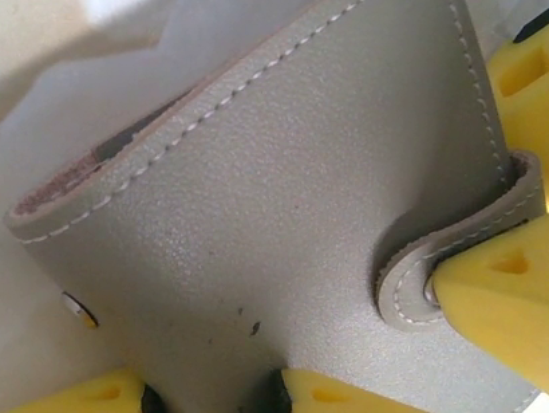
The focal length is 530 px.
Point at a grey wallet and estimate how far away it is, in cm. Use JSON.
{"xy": [264, 228], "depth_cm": 7.9}
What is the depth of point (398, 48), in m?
0.080
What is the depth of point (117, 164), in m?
0.067
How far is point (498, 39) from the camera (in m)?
0.117
